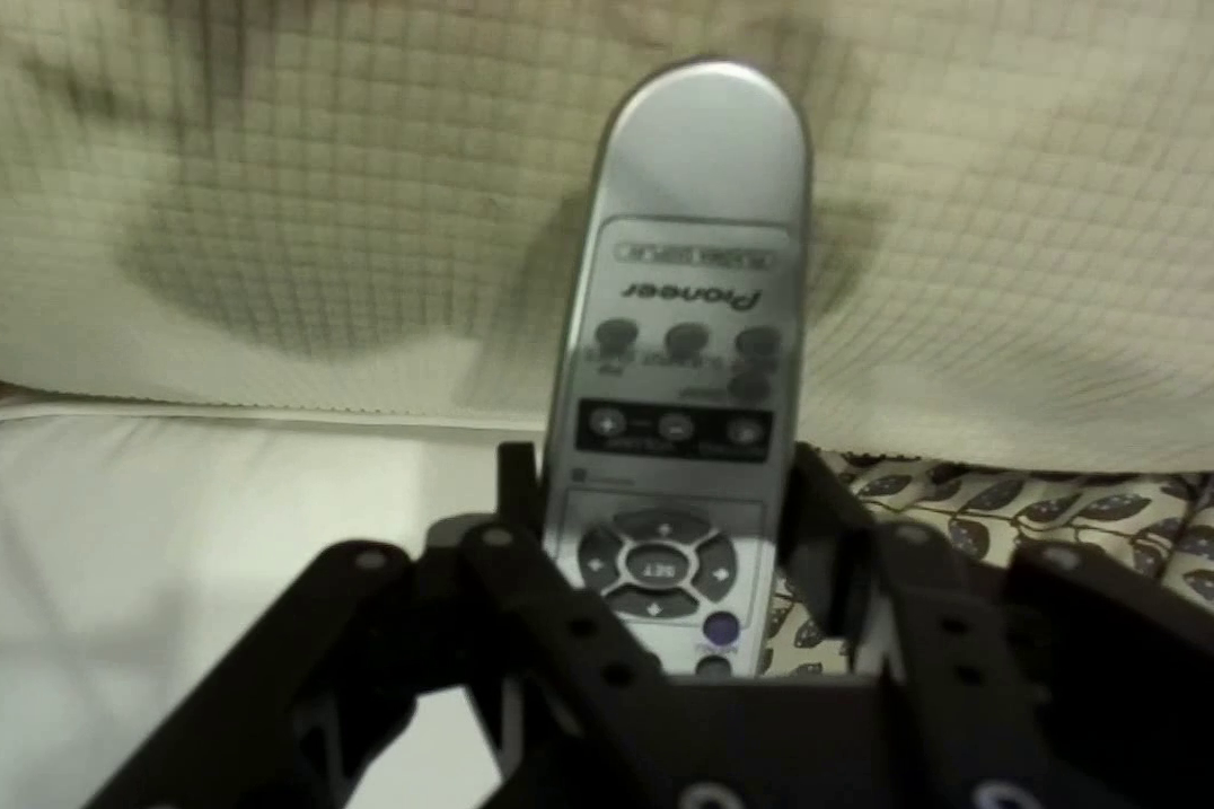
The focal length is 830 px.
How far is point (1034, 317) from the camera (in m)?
0.209
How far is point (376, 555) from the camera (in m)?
0.118
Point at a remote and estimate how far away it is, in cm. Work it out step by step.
Position in the image: (675, 402)
Edge pixels: (565, 347), (798, 383)
Span in the image = sqrt((798 - 565)^2 + (383 - 347)^2) = 236 px
Actual span: about 4.2 cm
Distance = focal length * actual span / span in the image = 830 * 4.2 / 236 = 14.8 cm
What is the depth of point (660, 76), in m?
0.141
